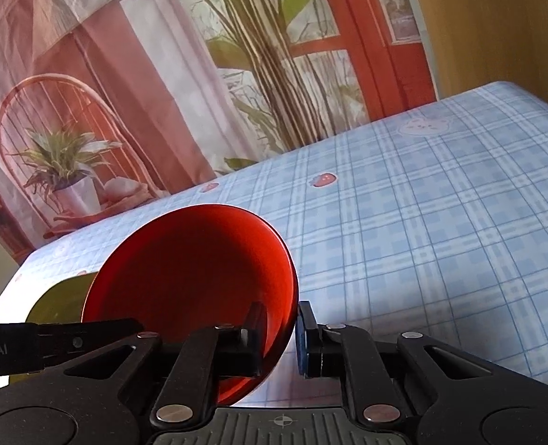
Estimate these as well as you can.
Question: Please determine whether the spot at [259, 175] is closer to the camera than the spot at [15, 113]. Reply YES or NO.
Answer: YES.

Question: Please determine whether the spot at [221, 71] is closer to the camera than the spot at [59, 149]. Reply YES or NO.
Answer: YES.

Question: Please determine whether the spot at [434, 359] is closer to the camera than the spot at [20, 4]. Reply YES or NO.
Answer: YES.

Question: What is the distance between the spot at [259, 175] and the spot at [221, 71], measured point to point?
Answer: 190mm.

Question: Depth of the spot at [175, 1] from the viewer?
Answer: 436mm.

